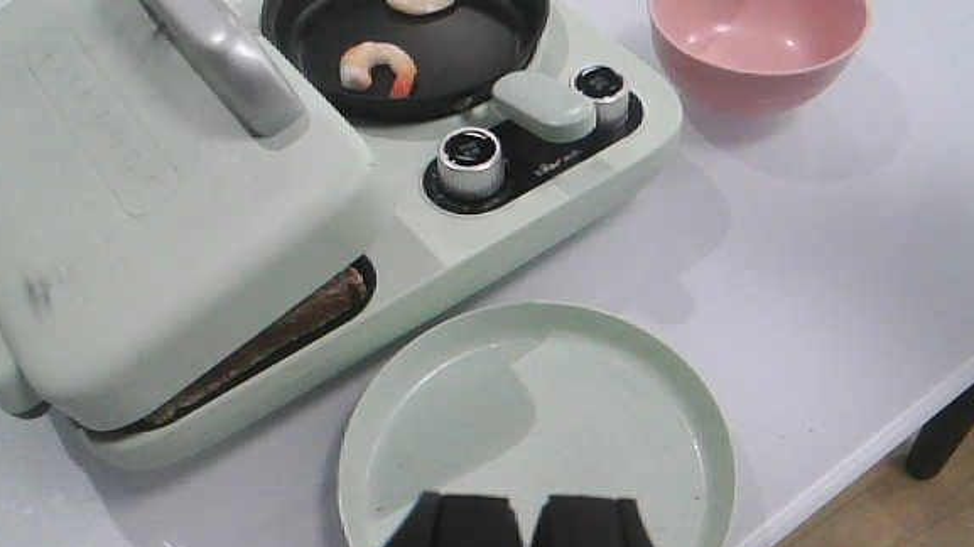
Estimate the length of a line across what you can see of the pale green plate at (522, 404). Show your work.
Actual size ≈ 18.2 cm
Edges: (350, 422), (733, 461)
Size in the image = sqrt((733 - 350)^2 + (461 - 422)^2) = 385 px
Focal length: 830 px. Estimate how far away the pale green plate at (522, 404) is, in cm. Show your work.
Distance from the camera = focal length * actual size / size in the image = 830 * 18.2 / 385 = 39.2 cm
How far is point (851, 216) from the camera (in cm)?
49.2
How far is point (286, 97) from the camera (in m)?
0.337
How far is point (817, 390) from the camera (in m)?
0.427
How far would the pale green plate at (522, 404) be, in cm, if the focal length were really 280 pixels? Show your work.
Distance from the camera = focal length * actual size / size in the image = 280 * 18.2 / 385 = 13.2 cm
